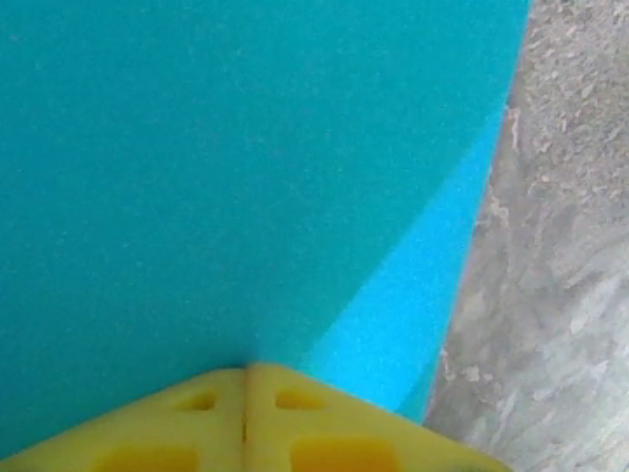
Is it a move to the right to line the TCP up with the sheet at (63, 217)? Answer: No.
